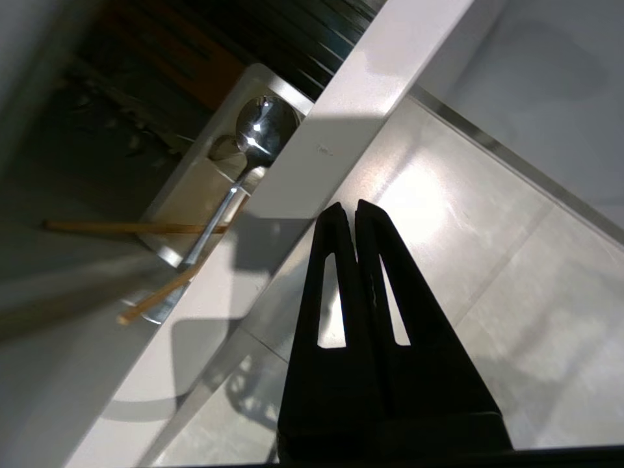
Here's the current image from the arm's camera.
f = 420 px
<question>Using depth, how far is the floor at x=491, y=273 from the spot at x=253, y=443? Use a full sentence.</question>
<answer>A straight line from the floor at x=491, y=273 to the spot at x=253, y=443 would be 63.2 cm long.</answer>
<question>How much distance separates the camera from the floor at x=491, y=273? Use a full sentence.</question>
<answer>The estimated depth of the floor at x=491, y=273 from the camera is 87.0 cm.</answer>
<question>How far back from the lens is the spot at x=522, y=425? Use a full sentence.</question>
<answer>The spot at x=522, y=425 sits 86.9 cm from the camera.</answer>
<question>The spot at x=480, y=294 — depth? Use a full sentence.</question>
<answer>The z-distance from the camera to the spot at x=480, y=294 is 87.6 cm.</answer>
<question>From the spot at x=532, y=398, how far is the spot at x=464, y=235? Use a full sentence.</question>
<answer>Going straight from the spot at x=532, y=398 to the spot at x=464, y=235 covers 37.1 cm.</answer>
